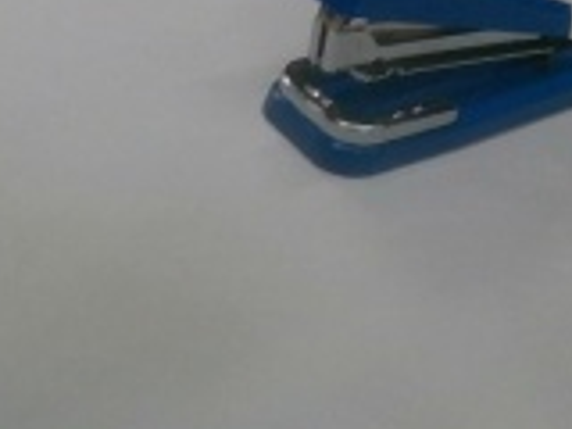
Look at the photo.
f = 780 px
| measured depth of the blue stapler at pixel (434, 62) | 11.0 inches |
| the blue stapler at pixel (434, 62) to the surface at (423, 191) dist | 1.9 inches |
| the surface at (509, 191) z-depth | 10.5 inches |
